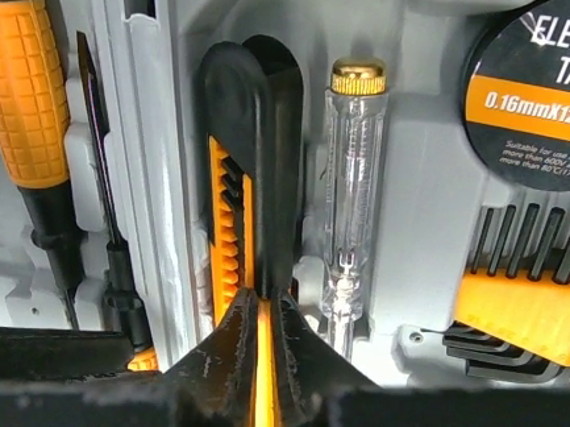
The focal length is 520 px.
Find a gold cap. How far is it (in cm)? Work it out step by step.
Position in the image: (356, 77)
Opposite edges: (332, 76), (385, 76)
Apparent span = 385 - 332 = 53 px
True span ≈ 1.2 cm
Depth = focal length × true span / apparent span = 520 × 1.2 / 53 = 11.8 cm
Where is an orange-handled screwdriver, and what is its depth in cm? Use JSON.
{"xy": [13, 46], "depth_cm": 13.4}
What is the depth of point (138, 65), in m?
0.129
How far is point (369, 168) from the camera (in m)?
0.130
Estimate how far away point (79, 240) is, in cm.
17.3
